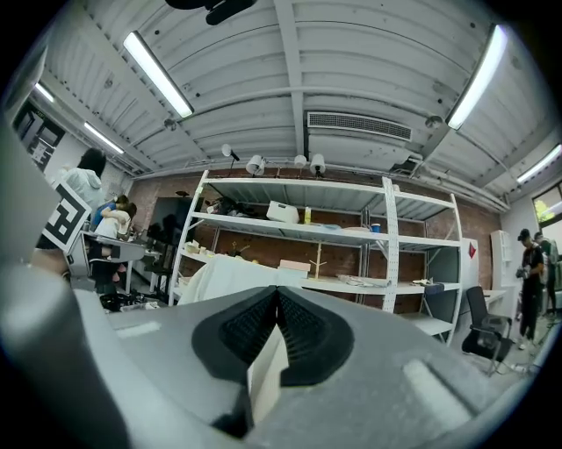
- Say how far point (379, 302) is from the garment at (230, 280). Reply in plain English.
- That's roughly 1832 mm.
- Depth-wise, how much farther is point (385, 235) than the garment at (230, 280)? Reply in plain English.
- Around 543 mm deeper.
- I'd like to know how much farther point (379, 302) is than point (243, 276) from where the camera is. Reply in plain English.
- Around 905 mm, I think.
- how far away is point (207, 173) from the camera in this shot
Reply in plain English.
- The camera is 1435 mm from point (207, 173).
